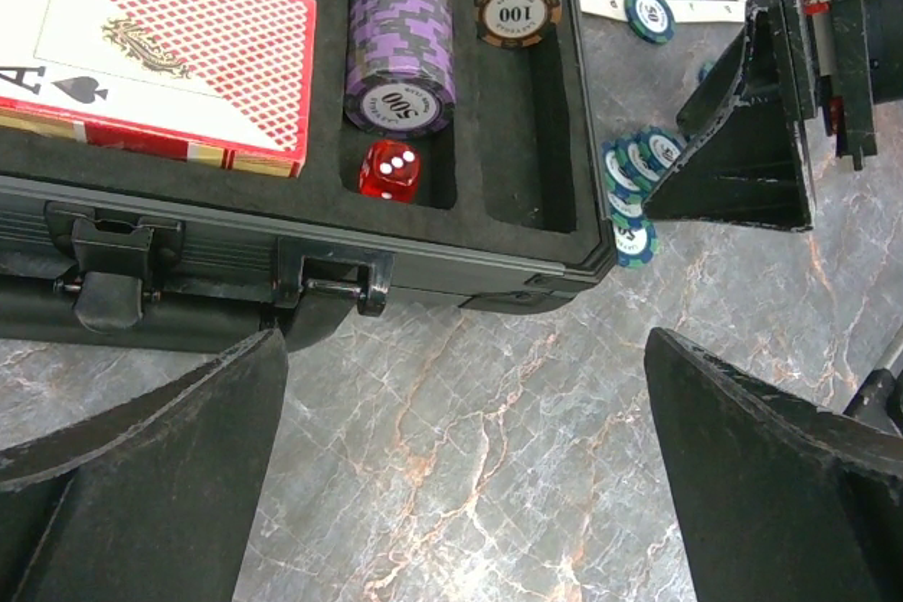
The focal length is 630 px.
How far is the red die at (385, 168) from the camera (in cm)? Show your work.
Physical span ≈ 1.9 cm
Opposite edges: (362, 164), (417, 175)
Apparent span = √((417 − 362)² + (175 − 164)²) = 56 px
Depth = focal length × physical span / apparent span = 630 × 1.9 / 56 = 21.4 cm
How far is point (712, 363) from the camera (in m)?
0.117
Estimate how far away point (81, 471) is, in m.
0.072
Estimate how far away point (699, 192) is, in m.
0.286
